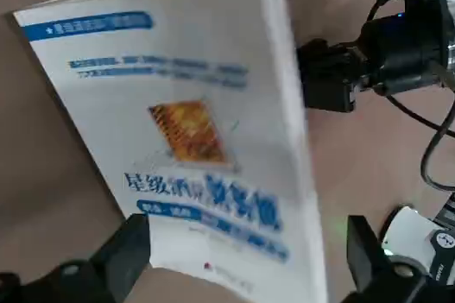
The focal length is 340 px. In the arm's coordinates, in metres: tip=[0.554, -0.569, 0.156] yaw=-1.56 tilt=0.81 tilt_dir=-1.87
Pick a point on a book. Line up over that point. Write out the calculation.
Book: pixel (169, 66)
Where the gripper would land: (160, 157)
Gap right in the picture ≈ 0.002 m
Gap up in the picture ≈ 0.062 m
Picture right, in the arm's axes = (cos(yaw), sin(yaw)) = (cos(-1.56), sin(-1.56)) = (0.011, -1.000)
Picture up, in the arm's axes = (-sin(yaw), cos(yaw)) = (1.000, 0.011)
Move = gap right · picture right + gap up · picture up = 0.002 · (0.011, -1.000) + 0.062 · (1.000, 0.011) = (0.062, -0.001) m
New position = tip + move = (0.554, -0.569) + (0.062, -0.001) = (0.616, -0.570) m
Length of the move = √(0.062² + (-0.001)²) = 0.062 m
Lined up before moving (within 0.02 m)? 0.062 ≥ 0.02, so no
